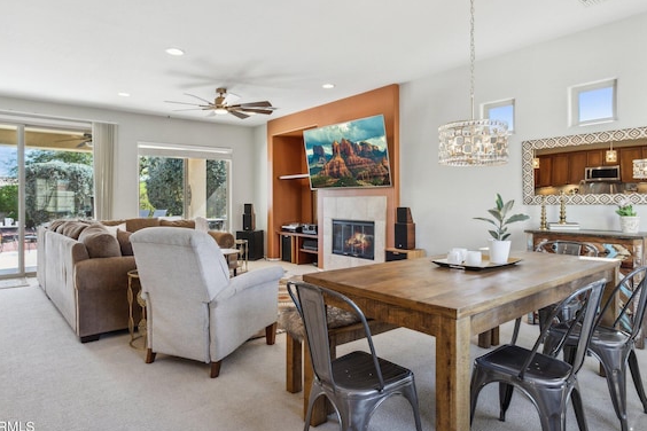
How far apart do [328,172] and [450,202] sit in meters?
2.19

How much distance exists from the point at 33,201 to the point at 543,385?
7069 mm

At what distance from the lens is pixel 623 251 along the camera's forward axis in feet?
10.4

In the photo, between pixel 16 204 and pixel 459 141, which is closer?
pixel 459 141

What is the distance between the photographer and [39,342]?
131 inches

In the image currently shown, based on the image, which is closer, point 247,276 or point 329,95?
point 247,276

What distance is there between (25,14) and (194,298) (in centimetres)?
277

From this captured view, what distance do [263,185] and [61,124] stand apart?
3544 millimetres

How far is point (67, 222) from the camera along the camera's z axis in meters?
4.58

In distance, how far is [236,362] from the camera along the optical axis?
9.54ft

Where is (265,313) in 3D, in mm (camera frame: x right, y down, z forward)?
(-450, 760, 3117)

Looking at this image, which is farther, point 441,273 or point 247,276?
point 247,276

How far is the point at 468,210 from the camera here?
466 centimetres

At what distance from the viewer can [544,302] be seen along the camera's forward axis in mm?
2000

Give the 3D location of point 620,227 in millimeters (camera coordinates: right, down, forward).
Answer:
(2578, 103, 3505)

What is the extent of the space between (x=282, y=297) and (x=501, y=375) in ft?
9.83

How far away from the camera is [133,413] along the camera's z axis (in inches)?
87.2

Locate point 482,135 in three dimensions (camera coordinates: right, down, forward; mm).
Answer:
(977, -491, 2454)

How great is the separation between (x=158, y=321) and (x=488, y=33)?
3760mm

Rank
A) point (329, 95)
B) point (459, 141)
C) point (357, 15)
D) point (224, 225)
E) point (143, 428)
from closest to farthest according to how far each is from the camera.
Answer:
point (143, 428), point (459, 141), point (357, 15), point (329, 95), point (224, 225)

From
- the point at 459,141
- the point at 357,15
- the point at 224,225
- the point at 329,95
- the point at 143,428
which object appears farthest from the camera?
the point at 224,225

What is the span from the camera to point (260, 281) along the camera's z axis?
2990 mm

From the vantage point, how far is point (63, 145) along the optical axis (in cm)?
640
